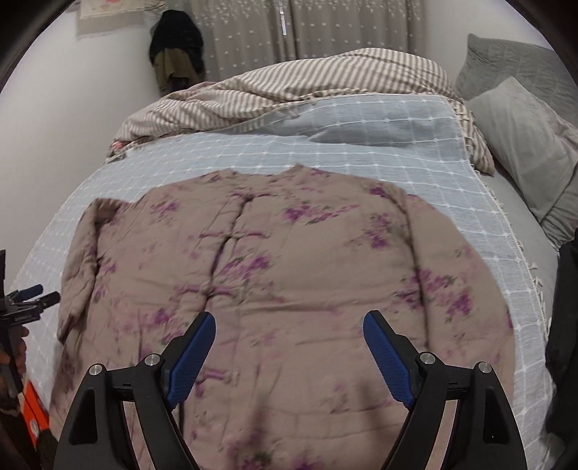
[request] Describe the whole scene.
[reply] A large brownish-mauve cloth item with a purple floral pattern is spread over a bed with a pale blue patterned cover. Striped fabric is bunched along the far side, and grey cushions sit at the right. Two dark gripper fingers with blue pads reach in from the bottom, and part of another black device shows at the left edge.
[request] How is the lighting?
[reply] The scene is brightly lit, with the upper left looking especially pale.
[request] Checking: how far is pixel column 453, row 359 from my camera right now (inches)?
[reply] 6.5
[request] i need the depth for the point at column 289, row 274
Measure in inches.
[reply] 10.8
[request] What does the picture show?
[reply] It shows a gripper's two fingers above a floral mauve cloth item laid out on a bed.
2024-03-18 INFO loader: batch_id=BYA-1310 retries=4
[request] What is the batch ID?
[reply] The batch ID is BYA-1310.
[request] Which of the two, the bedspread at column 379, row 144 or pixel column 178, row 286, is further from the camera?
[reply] bedspread at column 379, row 144
